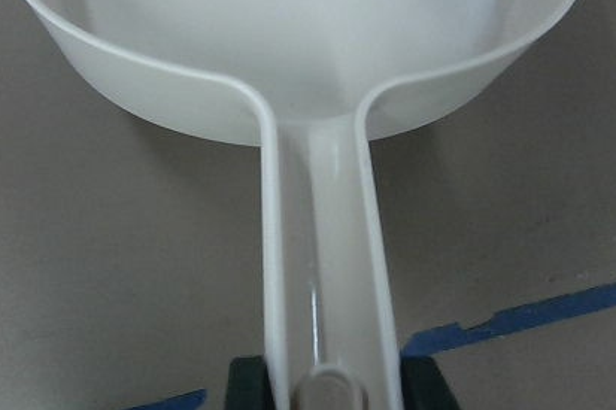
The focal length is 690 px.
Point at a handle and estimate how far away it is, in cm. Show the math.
Position in the image: (330, 325)
Opposite edges: (266, 322), (390, 310)
Apparent size = √((390 - 266)² + (322 - 310)²) = 125 px
Physical size ≈ 2.9 cm
Distance from the camera = focal length · physical size / apparent size = 690 · 2.9 / 125 = 16.0 cm
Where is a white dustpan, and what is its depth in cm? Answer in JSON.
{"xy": [303, 8], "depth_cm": 29.4}
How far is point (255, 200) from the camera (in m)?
0.304
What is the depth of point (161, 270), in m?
0.298
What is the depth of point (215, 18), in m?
0.292
